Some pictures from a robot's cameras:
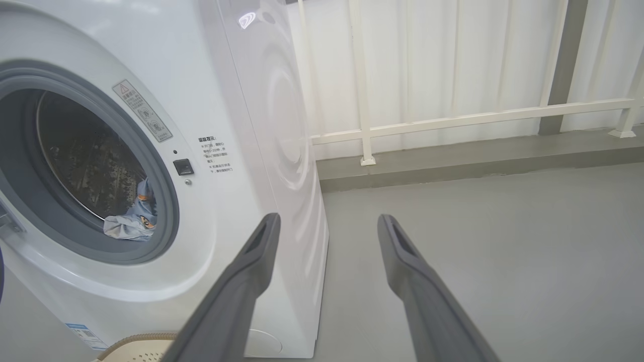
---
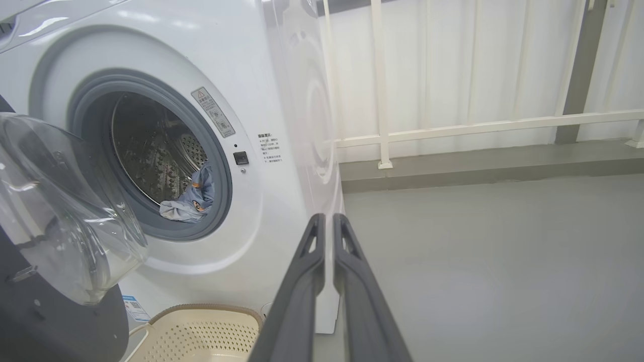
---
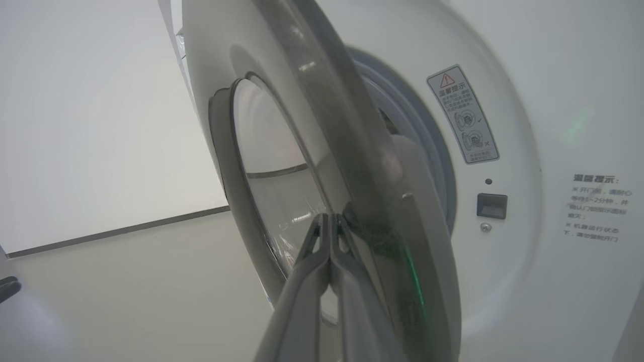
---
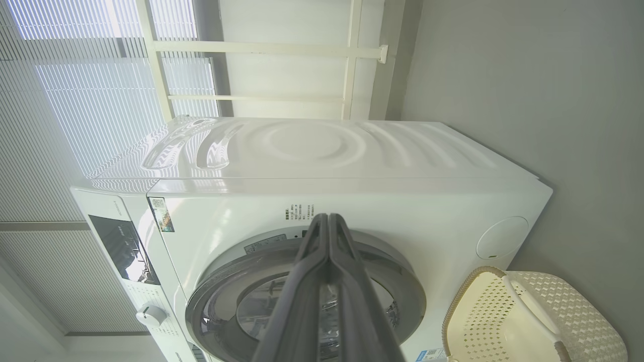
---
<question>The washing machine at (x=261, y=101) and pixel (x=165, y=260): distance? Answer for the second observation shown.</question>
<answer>That's roughly 450 millimeters.</answer>
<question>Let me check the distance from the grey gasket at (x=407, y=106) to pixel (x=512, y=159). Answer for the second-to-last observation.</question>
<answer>It's about 96 millimeters.</answer>
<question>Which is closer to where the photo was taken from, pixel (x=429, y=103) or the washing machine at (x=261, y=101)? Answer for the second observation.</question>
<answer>The washing machine at (x=261, y=101).</answer>
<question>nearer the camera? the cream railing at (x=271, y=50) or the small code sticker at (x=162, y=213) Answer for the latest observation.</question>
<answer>I'd say the small code sticker.</answer>
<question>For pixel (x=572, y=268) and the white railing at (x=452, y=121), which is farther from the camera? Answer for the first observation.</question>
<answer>The white railing at (x=452, y=121) lies farther out.</answer>
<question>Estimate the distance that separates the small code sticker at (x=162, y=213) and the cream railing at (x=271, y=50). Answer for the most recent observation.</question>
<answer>Just about 981 millimeters.</answer>
